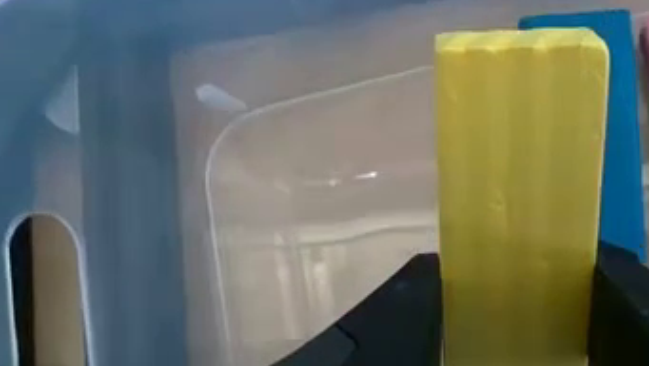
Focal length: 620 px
Tell me how much more distant the spot at pixel (311, 206) is than the long yellow bar @ (520, 229). Answer in cm. Answer in a sentence.
=> The additional distance from the camera to the spot at pixel (311, 206), beyond the long yellow bar @ (520, 229), is 10.7 centimeters.
Between the spot at pixel (78, 107) and the spot at pixel (472, 317), what's closest to the camera? Answer in a sentence.
=> Depth-wise, of the spot at pixel (78, 107) and the spot at pixel (472, 317), the nearer is the spot at pixel (472, 317).
What is the depth value of the spot at pixel (619, 273)? Answer in cm. Answer in a sentence.
=> The camera sees the spot at pixel (619, 273) at a depth of 8.4 centimeters.
Guess how far the spot at pixel (244, 279) is from the lens. Answer in cm. Answer in a sentence.
=> Seen from the camera, the spot at pixel (244, 279) lies at a depth of 20.0 centimeters.
